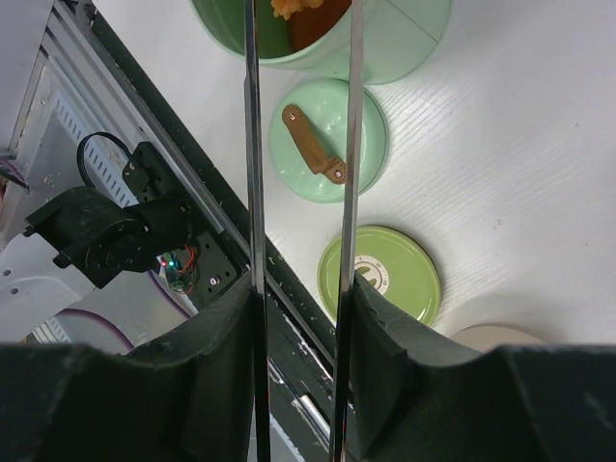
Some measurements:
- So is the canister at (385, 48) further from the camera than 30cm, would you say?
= No.
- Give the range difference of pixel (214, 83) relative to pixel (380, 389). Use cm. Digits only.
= 31.0
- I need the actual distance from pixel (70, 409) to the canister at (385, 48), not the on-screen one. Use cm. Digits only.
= 22.8
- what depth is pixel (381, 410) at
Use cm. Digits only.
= 7.1
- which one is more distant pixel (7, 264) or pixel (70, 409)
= pixel (7, 264)
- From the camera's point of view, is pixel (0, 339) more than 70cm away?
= No.
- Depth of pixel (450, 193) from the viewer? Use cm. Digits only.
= 29.9
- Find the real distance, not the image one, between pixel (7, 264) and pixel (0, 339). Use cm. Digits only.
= 6.1
